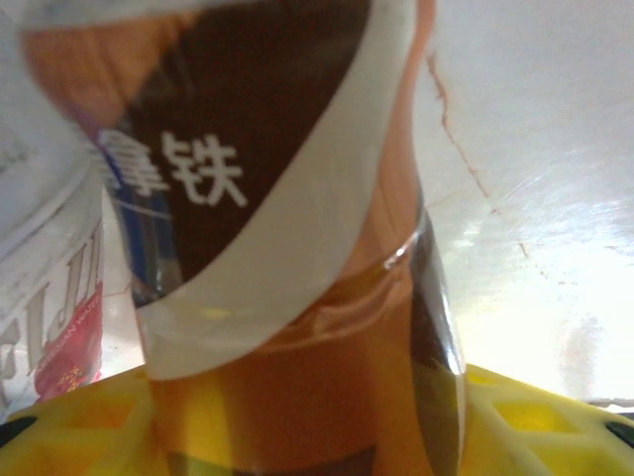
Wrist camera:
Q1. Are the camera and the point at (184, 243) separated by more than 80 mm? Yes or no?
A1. no

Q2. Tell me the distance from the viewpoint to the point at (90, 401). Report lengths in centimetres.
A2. 7 cm

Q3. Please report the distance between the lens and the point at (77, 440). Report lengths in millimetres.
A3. 59 mm

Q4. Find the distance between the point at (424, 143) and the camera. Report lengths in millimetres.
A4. 71 mm

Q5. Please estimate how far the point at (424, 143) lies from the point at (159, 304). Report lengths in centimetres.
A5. 5 cm

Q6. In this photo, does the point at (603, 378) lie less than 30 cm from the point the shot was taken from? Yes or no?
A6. yes

